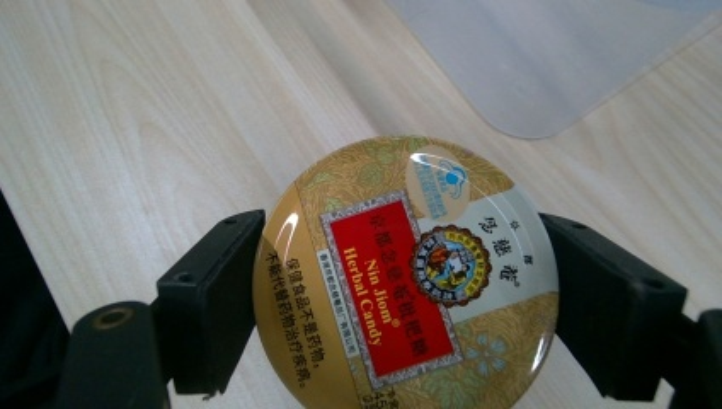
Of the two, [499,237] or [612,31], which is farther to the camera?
[612,31]

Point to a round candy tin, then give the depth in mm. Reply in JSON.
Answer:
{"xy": [407, 273], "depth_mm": 78}

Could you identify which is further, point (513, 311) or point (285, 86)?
point (285, 86)

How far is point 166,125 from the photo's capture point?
178mm

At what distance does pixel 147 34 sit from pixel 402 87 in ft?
0.44

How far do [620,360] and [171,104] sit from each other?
19.7 cm

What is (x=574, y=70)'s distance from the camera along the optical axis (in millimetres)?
188

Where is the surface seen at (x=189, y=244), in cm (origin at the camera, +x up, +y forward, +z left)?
(-1.8, 16.4, 7.6)

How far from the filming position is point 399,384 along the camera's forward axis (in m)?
0.07

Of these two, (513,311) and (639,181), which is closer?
(513,311)

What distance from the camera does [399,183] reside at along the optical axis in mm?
81

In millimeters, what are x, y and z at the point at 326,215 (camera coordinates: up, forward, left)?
(-2, 81, 7)

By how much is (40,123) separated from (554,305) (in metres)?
0.23

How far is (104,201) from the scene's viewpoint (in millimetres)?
168

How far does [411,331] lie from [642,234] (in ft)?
0.49

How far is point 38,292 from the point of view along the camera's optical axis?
22.2 centimetres

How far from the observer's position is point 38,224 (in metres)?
0.17

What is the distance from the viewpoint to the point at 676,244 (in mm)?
167
